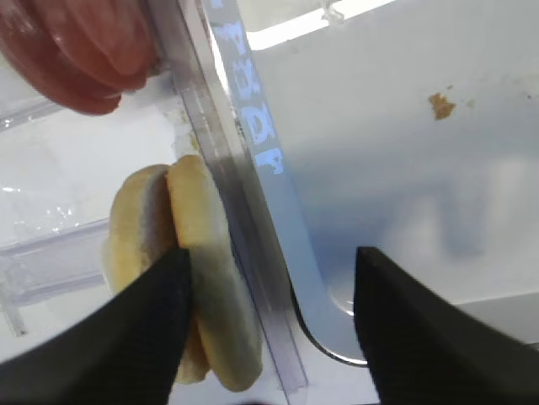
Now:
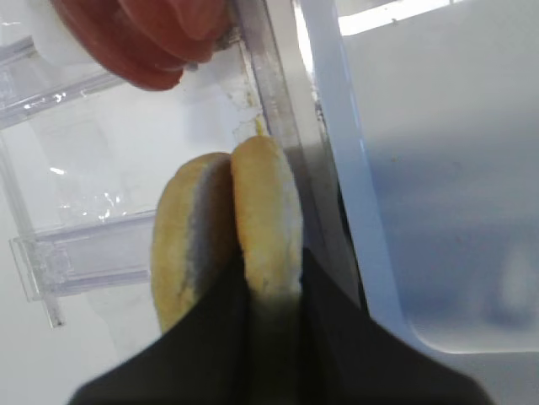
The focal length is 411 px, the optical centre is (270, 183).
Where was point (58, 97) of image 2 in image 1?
[7, 122]
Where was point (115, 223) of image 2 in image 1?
[69, 233]
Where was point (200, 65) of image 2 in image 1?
[136, 90]
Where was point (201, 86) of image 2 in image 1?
[139, 107]
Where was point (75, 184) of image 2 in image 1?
[28, 201]
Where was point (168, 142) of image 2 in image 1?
[112, 157]
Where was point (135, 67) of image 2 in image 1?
[76, 98]
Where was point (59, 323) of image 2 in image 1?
[22, 332]
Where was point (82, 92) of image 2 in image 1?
[29, 117]
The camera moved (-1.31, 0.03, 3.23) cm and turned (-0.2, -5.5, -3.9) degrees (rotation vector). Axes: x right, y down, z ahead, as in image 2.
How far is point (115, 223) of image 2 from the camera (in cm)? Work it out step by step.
In image 1: (69, 233)
Lens distortion: small
Without the rotation = (69, 233) rotated by (0.2, 5.5, 3.9) degrees = (113, 218)
Parallax in y = 218 - 223 = -5 px, too small to triangulate
Estimated depth ≈ 22.3 cm
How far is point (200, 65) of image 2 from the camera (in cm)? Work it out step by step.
In image 1: (136, 90)
Lens distortion: small
Without the rotation = (136, 90) rotated by (0.2, 5.5, 3.9) degrees = (185, 83)
Parallax in y = 83 - 65 = 18 px
Pixels from centre = 83 - 183 = -100 px
Depth = (focal length × move down - pixels from centre × move ahead) / parallax = (411 × 0.03 - (-100) × 3.23) / 18 = (12.33 - (-323)) / 18 = 335.33 / 18 = 18.6 cm
